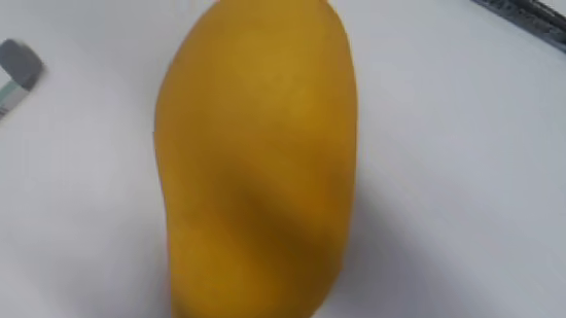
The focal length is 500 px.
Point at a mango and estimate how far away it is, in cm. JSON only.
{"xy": [255, 118], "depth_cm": 13.8}
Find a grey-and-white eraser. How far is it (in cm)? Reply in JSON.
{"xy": [4, 77], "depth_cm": 17.5}
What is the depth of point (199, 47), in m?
0.148
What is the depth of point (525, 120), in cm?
19.6
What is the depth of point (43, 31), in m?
0.185
